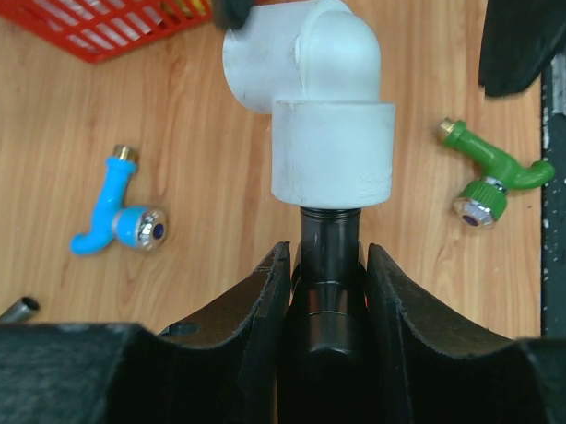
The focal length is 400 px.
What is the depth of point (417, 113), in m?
0.380
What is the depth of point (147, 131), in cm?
39.8
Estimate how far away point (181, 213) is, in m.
0.381
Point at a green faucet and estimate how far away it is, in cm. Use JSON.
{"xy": [479, 203], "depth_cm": 32.6}
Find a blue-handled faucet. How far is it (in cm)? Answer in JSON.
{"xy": [135, 225], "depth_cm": 34.3}
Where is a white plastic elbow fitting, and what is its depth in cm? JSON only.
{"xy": [302, 54], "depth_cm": 10.1}
